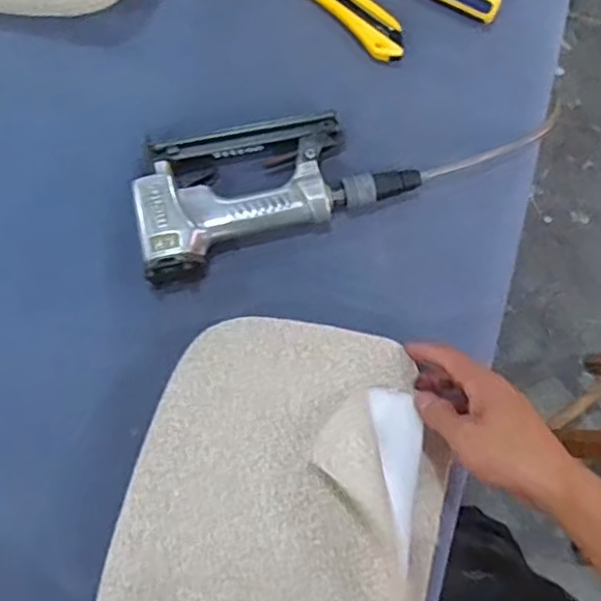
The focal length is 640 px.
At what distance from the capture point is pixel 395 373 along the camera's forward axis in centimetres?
52.0

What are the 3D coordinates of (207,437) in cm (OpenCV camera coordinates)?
(-7.1, 10.5, 49.1)

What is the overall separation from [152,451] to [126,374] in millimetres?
110

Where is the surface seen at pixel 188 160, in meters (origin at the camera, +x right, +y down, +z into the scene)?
(-0.103, -0.129, 0.591)

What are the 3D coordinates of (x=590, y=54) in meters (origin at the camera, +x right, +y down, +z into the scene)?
(0.666, -0.566, 1.481)

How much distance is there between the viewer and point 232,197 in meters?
0.58

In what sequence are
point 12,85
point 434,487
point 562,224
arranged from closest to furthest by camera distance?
point 434,487
point 12,85
point 562,224

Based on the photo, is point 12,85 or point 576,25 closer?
point 12,85

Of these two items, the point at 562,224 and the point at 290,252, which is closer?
the point at 290,252

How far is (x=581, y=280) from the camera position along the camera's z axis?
1.36 m

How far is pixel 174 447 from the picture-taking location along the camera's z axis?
488mm

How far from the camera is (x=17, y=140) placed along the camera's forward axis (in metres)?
0.61

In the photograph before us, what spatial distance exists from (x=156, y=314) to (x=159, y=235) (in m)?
0.08

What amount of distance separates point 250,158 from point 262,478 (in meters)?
0.29

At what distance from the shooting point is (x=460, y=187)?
0.61 m

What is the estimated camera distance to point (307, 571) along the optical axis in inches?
18.43

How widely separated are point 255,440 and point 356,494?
92 millimetres

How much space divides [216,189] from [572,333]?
39.45 inches

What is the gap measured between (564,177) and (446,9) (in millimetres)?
893

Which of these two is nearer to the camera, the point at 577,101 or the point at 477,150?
the point at 477,150

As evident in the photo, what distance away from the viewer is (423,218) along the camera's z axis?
60.7 centimetres

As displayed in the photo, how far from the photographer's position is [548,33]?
0.65 m

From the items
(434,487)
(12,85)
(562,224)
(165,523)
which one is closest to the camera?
(165,523)
